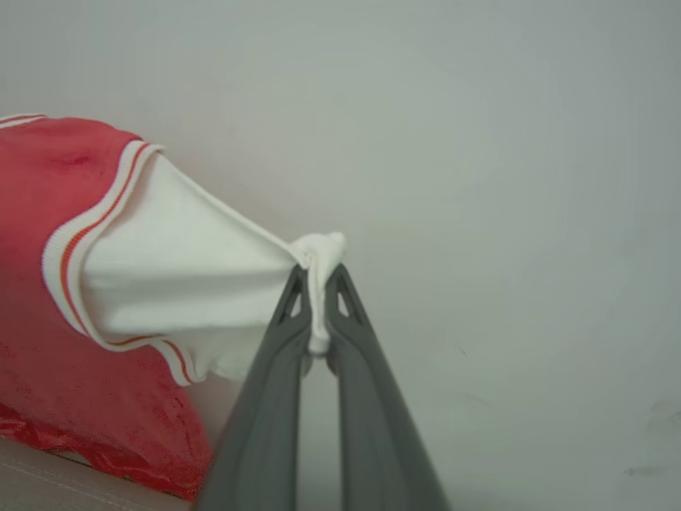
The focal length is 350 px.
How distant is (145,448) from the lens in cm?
28.0

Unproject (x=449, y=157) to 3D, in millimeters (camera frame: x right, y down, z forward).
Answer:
(71, -64, 230)

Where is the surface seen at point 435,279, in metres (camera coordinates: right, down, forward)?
(0.073, 0.019, 0.277)

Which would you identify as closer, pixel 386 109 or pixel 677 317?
pixel 386 109

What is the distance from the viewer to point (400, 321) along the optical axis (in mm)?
299

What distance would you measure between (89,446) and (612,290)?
1.501 feet

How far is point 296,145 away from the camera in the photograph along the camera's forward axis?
228 mm

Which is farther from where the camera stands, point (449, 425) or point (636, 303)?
point (449, 425)

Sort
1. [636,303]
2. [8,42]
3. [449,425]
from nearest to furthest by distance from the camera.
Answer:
1. [8,42]
2. [636,303]
3. [449,425]

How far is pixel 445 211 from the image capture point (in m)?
0.249

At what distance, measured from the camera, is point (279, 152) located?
0.756 feet

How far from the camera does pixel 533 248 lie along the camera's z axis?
0.859ft

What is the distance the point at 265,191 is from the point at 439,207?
123mm

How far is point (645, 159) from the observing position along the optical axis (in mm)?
227

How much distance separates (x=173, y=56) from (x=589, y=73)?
0.248 m

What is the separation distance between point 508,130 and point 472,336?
0.552 feet

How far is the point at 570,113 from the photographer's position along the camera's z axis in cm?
21.6

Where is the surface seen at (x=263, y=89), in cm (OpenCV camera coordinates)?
(-4.8, -10.4, 21.2)

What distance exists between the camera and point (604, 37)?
19.5 centimetres

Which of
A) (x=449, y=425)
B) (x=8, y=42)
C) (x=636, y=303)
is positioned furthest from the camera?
(x=449, y=425)

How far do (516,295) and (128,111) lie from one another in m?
0.313

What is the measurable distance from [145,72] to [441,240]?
22.9 cm
